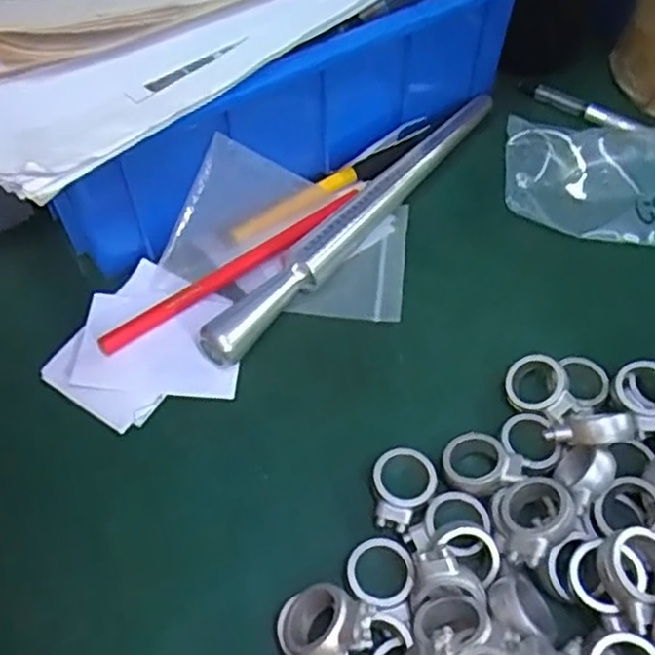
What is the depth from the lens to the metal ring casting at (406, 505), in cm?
28.2
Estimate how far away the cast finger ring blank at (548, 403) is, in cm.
30.7
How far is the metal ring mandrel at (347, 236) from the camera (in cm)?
36.9
